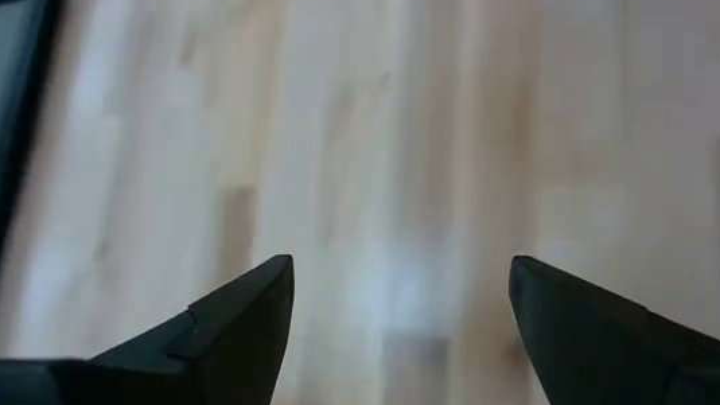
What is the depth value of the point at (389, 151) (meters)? ~0.274 m
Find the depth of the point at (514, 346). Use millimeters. ~229 mm
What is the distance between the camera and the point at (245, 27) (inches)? ~13.0 in
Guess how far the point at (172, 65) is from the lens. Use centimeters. ~34.3 cm
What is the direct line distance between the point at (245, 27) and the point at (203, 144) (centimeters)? ~9.5 cm
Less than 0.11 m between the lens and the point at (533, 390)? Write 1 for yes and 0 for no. 0
